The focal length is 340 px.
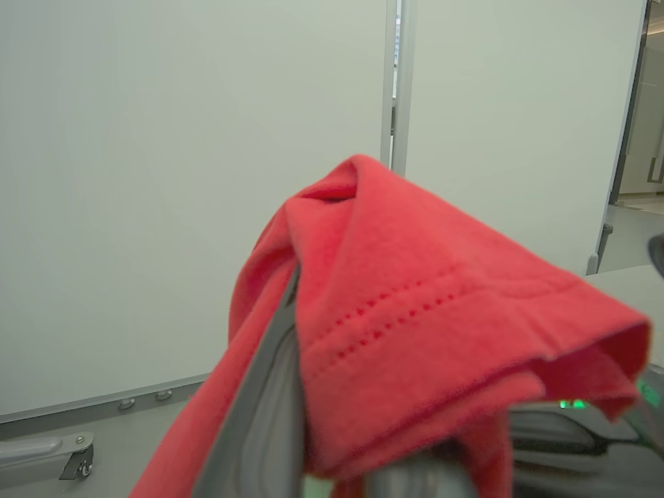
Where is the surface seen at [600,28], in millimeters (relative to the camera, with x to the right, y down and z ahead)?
(884, -725, 1062)

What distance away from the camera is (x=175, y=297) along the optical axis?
30.22 inches

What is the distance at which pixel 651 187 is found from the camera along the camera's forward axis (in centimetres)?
414.9

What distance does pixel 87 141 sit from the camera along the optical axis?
61.5 centimetres

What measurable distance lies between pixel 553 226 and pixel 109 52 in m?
1.40

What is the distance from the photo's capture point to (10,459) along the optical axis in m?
0.59

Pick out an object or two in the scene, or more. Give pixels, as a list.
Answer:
- shirt (420, 312)

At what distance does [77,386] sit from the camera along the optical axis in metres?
0.73

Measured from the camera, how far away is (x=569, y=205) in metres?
1.23

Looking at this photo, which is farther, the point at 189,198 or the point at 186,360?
the point at 186,360

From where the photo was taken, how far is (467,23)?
86.8 centimetres

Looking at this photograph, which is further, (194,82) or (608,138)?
(608,138)

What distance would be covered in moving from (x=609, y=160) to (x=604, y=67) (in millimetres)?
337

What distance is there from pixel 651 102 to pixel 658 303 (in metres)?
4.75

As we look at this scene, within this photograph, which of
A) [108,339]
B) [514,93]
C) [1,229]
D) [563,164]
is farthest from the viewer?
[563,164]

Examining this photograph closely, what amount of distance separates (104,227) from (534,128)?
4.006 feet

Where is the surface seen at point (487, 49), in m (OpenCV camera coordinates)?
(0.434, -0.554, 0.915)

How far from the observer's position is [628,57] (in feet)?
3.78
